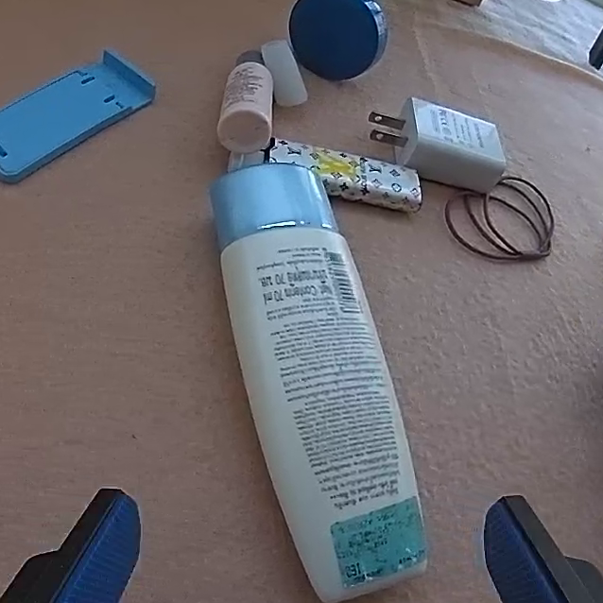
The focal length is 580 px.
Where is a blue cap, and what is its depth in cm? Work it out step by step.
Pixel: (275, 194)
Opposite edges: (213, 212), (325, 193)
Apparent size = √((325 − 213)² + (212 − 193)²) = 114 px
True size ≈ 4.0 cm
Distance = focal length × true size ÷ apparent size = 580 × 4.0 ÷ 114 = 20.4 cm
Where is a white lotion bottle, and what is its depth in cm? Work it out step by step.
Pixel: (322, 399)
Opposite edges: (248, 396), (384, 359)
Apparent size = √((384 − 248)² + (396 − 359)²) = 141 px
True size ≈ 4.4 cm
Distance = focal length × true size ÷ apparent size = 580 × 4.4 ÷ 141 = 18.1 cm
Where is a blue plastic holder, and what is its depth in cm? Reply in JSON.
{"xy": [86, 100], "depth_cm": 21.6}
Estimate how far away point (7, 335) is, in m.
0.17
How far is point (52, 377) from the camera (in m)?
0.17
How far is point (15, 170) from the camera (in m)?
0.19
